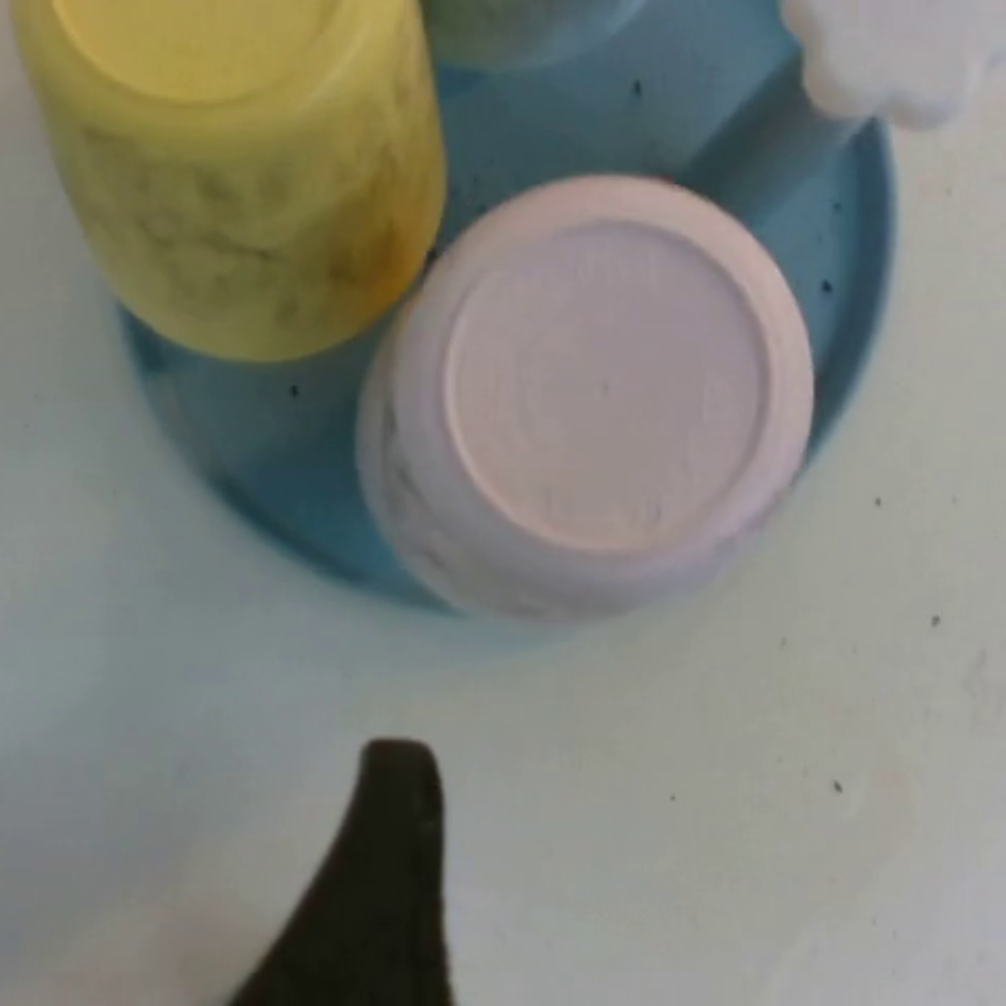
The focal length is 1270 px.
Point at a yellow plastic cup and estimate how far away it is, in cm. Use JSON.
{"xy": [248, 151], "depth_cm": 18.9}
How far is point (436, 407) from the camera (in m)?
0.19
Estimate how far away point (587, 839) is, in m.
0.33
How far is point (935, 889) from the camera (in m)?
0.32
